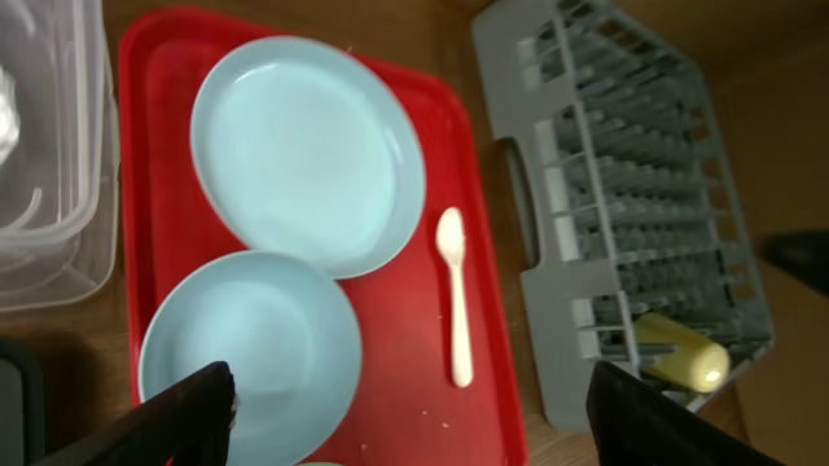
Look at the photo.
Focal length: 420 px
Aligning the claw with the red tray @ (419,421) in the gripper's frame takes 0.1 in right and 8.2 in down.
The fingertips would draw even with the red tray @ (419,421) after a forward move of 6.4 in.
